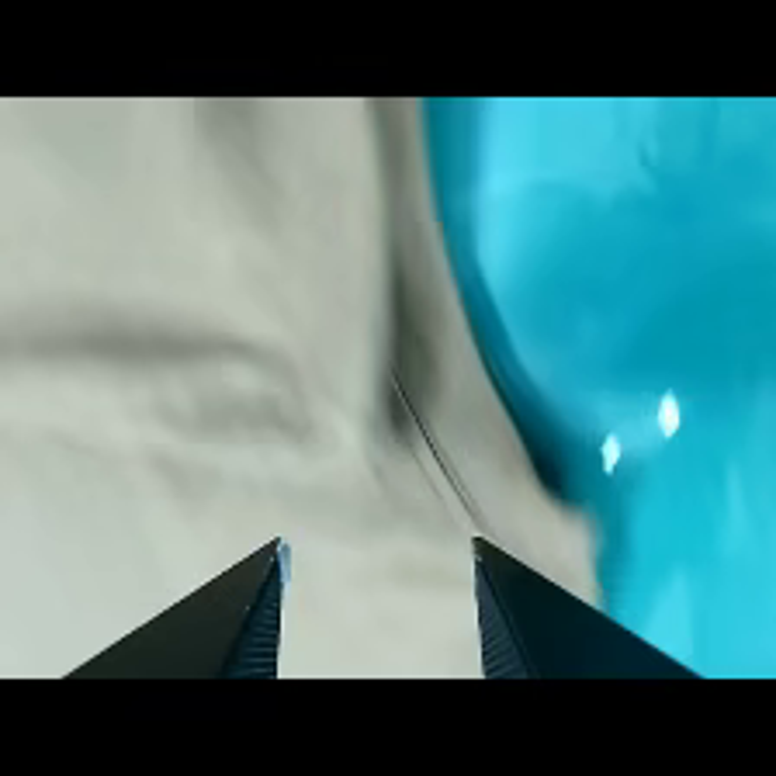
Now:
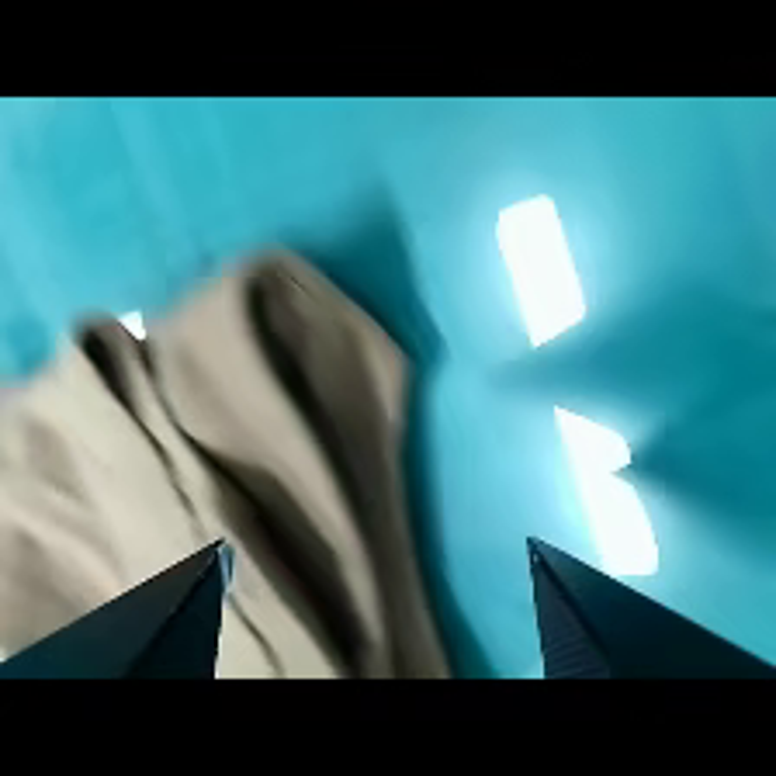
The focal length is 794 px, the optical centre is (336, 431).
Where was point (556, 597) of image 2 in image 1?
on the gripper
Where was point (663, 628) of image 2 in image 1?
on the gripper
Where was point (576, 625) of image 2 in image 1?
on the gripper
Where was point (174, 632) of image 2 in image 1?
on the gripper
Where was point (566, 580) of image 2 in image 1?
on the gripper
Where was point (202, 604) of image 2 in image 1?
on the gripper
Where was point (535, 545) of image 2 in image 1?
on the gripper
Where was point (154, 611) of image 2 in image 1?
on the gripper
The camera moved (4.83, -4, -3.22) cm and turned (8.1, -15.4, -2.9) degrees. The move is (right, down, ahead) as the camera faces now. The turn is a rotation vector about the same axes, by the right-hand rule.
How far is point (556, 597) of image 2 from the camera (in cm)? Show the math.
Same point in image 1: it moves with the camera, so can't triangulate
Estimated depth: about 14.5 cm
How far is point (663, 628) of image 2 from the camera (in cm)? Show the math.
Same point in image 1: it moves with the camera, so can't triangulate
Estimated depth: about 11.9 cm
